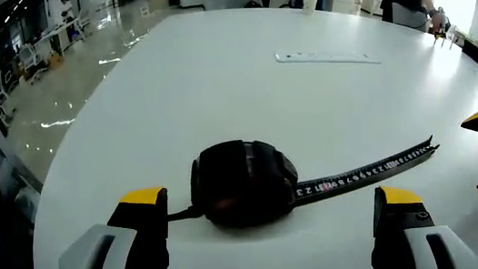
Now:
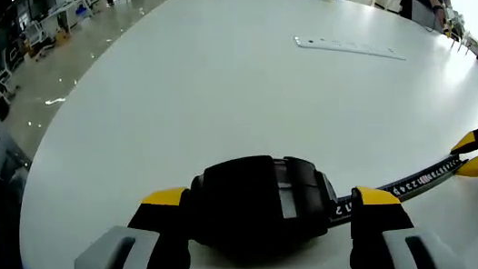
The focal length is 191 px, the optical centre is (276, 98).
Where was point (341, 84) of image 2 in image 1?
[314, 90]
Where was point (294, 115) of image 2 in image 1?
[273, 119]
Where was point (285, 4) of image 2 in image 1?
[268, 22]
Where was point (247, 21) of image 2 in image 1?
[233, 41]
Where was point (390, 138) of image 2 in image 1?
[359, 132]
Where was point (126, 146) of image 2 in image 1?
[137, 153]
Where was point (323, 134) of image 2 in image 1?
[298, 132]
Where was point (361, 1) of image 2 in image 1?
[344, 9]
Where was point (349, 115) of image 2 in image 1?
[320, 116]
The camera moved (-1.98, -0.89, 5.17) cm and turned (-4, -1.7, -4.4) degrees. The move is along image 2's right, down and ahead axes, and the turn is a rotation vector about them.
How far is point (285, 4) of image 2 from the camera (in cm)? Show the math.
Same point in image 1: (268, 22)
Lens distortion: too large to triangulate
Estimated depth: about 61.2 cm
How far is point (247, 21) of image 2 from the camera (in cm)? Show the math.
Same point in image 1: (233, 41)
Lens distortion: too large to triangulate
Estimated depth: about 45.4 cm
